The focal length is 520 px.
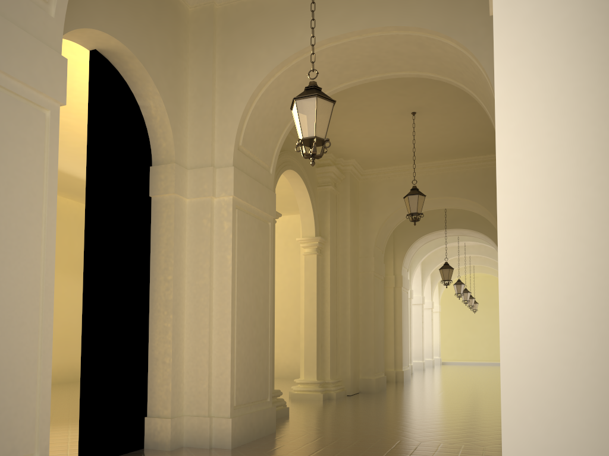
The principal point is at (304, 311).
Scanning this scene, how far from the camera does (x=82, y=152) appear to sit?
14328 mm

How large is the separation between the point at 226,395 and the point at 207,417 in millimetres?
402

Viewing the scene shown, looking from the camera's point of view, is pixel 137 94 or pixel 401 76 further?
pixel 401 76

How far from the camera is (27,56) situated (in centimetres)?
424

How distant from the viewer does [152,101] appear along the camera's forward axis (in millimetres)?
7179

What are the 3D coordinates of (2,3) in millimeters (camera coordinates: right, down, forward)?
(-2360, -2400, 4064)

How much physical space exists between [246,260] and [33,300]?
3.86 m

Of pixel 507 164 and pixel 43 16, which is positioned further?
pixel 43 16

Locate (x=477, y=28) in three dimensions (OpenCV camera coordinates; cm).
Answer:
(211, -345, 636)

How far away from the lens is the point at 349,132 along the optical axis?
1267 cm

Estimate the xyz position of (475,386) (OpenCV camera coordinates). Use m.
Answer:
(5.80, 2.56, 17.68)

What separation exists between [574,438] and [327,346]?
12166 millimetres

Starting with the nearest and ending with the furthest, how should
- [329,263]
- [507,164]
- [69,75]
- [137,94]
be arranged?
1. [507,164]
2. [137,94]
3. [69,75]
4. [329,263]

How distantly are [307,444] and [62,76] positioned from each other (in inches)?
214

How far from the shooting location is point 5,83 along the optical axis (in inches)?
161

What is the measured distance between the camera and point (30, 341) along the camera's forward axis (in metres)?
4.25

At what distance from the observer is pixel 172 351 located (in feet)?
23.7

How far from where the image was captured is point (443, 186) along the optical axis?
14784 millimetres

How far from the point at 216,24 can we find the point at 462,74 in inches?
144

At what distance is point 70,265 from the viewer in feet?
62.6

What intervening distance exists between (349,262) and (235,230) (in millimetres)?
7451

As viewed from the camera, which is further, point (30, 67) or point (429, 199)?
point (429, 199)

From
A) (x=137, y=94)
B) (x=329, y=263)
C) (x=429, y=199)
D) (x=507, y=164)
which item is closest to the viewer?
(x=507, y=164)
